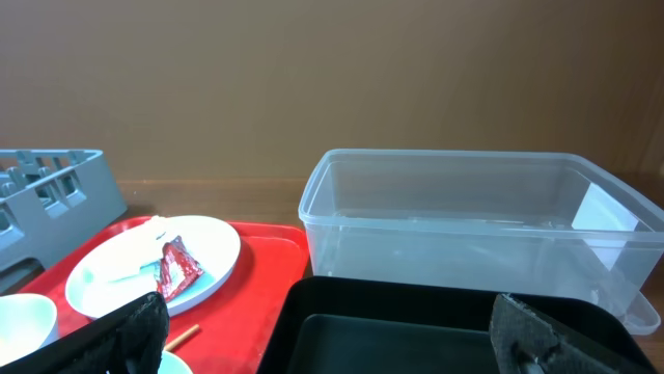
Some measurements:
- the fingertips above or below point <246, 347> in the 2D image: above
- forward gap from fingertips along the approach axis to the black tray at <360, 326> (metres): 0.16
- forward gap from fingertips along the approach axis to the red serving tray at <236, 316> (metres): 0.18
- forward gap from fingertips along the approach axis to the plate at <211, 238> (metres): 0.30
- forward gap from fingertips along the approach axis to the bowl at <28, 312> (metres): 0.15
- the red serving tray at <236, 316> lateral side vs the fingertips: left
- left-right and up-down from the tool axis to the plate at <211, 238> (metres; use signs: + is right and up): [-0.16, -0.17]
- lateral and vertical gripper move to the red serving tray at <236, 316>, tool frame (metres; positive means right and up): [-0.09, -0.18]
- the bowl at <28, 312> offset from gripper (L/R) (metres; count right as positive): -0.27
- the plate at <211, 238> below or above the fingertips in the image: above
